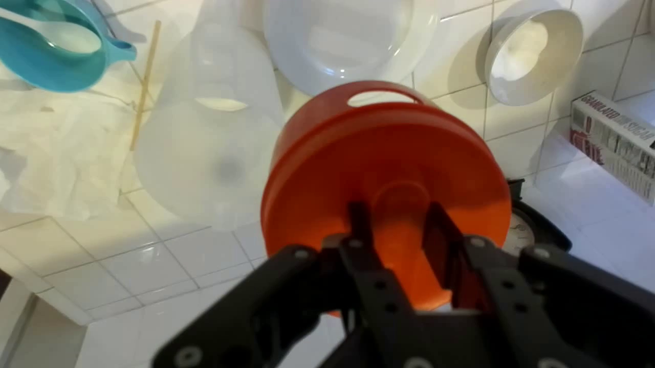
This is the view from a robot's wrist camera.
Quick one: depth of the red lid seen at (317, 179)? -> about 15.8 centimetres
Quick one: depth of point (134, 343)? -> about 68.9 centimetres
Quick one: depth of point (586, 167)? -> about 72.4 centimetres
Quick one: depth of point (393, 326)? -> about 8.1 centimetres
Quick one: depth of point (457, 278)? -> about 13.0 centimetres
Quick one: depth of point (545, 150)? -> about 67.2 centimetres
